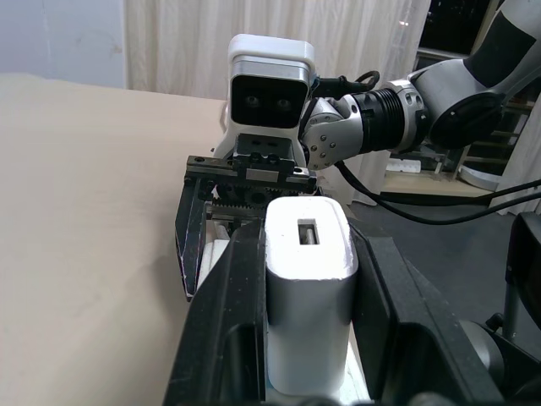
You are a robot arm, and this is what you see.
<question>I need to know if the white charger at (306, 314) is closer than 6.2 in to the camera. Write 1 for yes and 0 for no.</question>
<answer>1</answer>
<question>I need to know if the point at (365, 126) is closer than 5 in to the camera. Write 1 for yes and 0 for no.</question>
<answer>0</answer>
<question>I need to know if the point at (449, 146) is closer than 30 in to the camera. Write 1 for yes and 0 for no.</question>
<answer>1</answer>
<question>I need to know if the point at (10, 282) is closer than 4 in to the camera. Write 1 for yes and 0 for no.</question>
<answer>0</answer>
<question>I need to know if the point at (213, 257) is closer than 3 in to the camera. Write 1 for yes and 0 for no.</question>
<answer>0</answer>
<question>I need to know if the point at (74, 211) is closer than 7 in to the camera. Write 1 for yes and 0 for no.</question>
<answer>0</answer>
